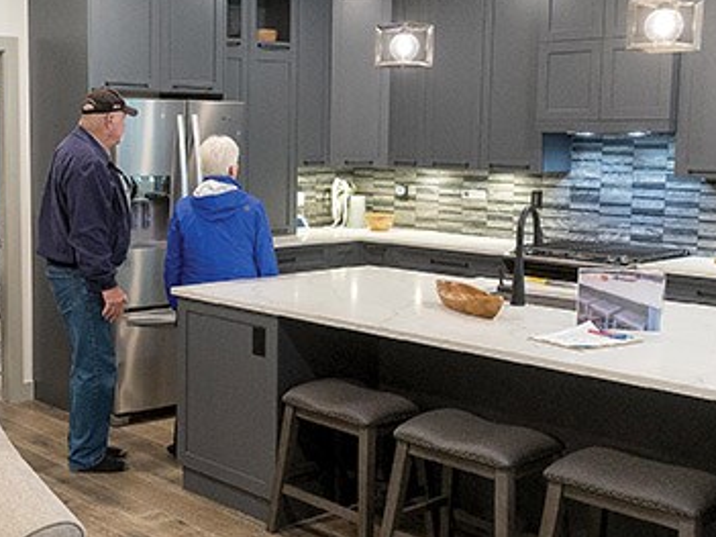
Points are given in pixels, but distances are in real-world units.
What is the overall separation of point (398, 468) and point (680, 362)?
0.92 m

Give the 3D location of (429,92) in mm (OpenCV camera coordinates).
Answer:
(423, -1066, 7208)

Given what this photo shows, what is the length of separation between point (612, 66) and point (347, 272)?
2087 millimetres

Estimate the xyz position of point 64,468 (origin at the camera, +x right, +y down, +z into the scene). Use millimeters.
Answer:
(-1280, 874, 4924)

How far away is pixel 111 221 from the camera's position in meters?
4.73

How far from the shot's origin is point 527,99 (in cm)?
674

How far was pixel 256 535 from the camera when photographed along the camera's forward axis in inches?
164

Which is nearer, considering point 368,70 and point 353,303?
point 353,303

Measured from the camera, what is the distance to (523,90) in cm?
675

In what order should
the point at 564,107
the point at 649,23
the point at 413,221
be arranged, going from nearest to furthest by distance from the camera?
the point at 649,23 → the point at 564,107 → the point at 413,221

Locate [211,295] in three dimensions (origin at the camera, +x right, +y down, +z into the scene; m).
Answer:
(-0.56, 0.10, 4.40)

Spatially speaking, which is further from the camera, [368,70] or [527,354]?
[368,70]

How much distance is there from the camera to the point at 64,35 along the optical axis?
5.76 metres

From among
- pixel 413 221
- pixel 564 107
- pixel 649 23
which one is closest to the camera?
pixel 649 23

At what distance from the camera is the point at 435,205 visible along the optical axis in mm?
7636

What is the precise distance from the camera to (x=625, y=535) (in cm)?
379

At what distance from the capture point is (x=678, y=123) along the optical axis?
20.0 feet

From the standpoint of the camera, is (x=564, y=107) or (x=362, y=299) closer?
(x=362, y=299)

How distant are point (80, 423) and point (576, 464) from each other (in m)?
2.40

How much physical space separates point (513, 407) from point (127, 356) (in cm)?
242

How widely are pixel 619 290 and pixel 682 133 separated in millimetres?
2701

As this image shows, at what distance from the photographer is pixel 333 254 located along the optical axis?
699 centimetres

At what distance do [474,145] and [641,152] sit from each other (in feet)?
3.14
